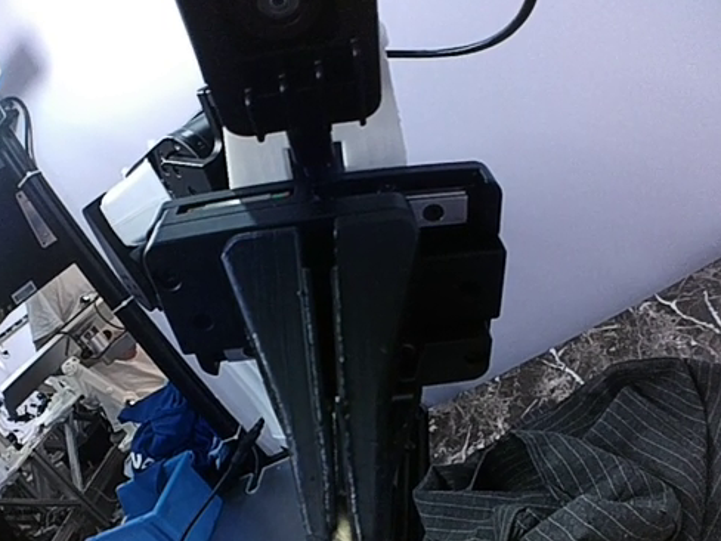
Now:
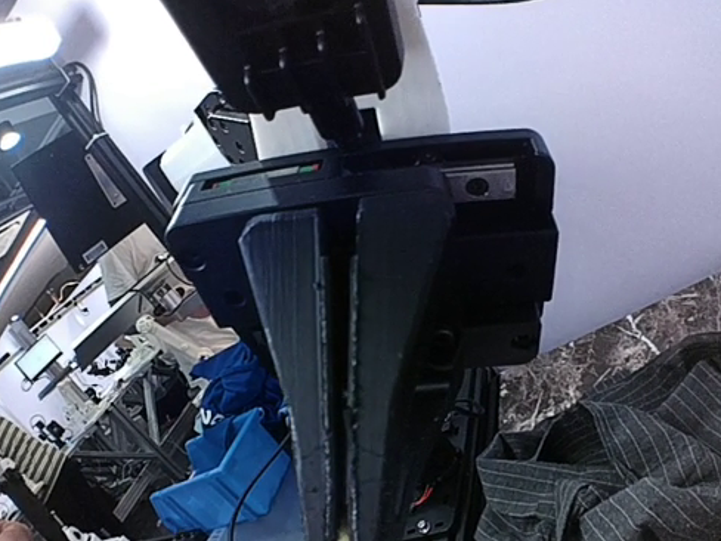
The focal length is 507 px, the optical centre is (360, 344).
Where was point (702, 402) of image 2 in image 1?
[628, 425]
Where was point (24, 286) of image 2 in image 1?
out of view
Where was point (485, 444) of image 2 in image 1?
[419, 478]
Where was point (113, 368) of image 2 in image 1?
[33, 413]
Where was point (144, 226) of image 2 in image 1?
[73, 267]
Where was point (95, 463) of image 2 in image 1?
[18, 511]
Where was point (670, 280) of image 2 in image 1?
[591, 313]
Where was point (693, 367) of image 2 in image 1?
[618, 393]
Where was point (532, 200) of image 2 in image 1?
moved
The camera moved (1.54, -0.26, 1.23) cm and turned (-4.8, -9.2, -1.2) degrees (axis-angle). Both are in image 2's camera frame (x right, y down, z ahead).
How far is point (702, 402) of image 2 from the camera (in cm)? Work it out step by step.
Same point in image 1: (628, 425)
Lens distortion: too large to triangulate
Estimated depth ≈ 35.4 cm
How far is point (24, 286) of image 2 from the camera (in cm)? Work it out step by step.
Same point in image 1: out of view, so can't triangulate
Estimated depth ≈ 449.7 cm
